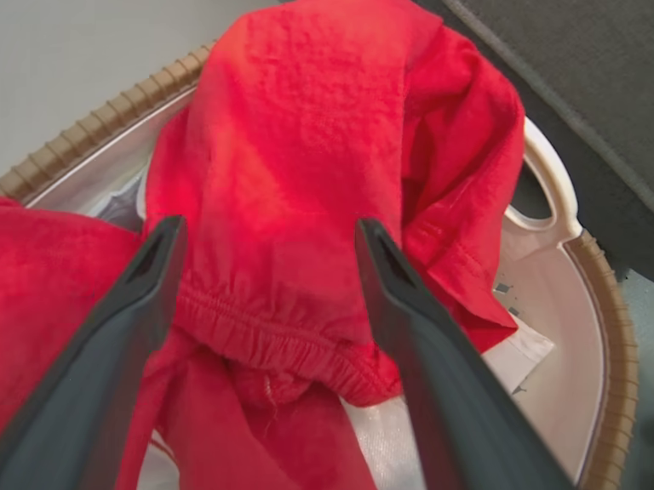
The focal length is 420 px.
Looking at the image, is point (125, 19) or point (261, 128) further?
point (125, 19)

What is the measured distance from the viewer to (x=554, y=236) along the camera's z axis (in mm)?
209

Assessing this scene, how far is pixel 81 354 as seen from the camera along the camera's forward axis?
0.213ft

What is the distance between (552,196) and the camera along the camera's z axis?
0.631ft

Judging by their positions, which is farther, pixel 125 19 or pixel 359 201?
pixel 125 19

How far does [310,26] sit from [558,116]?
21.0cm

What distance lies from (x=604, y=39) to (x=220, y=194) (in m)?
0.233

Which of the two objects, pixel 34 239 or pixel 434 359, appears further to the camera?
pixel 34 239

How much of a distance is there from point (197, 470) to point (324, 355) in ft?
0.183

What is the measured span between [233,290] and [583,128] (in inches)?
10.00

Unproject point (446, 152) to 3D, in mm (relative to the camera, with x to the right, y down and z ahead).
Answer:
(47, -37, 173)

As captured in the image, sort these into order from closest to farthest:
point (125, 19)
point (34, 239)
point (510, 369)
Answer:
point (34, 239), point (510, 369), point (125, 19)

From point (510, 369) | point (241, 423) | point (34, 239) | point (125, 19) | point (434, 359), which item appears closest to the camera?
point (434, 359)

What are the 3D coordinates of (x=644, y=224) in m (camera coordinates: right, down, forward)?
(0.209, -0.015, 0.305)

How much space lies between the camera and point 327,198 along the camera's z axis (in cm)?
14.3

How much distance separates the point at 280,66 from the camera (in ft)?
0.454

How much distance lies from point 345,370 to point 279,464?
42 millimetres

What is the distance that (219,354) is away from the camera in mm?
140

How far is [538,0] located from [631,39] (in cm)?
5.1

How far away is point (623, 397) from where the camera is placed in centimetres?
18.8

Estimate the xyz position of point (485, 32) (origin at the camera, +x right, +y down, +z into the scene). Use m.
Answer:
(0.101, -0.136, 0.271)

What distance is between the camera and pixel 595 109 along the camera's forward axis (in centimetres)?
26.6

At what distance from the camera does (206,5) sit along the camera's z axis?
338 millimetres
